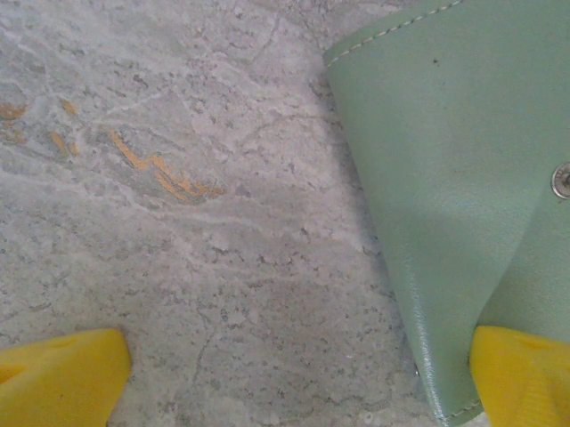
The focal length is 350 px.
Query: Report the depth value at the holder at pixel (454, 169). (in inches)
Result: 3.2 in
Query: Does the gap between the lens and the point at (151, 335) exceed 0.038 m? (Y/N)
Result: Y
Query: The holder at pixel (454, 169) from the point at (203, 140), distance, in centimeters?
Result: 6.4 cm
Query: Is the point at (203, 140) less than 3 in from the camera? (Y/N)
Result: N
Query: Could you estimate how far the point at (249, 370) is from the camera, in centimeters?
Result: 9.6 cm
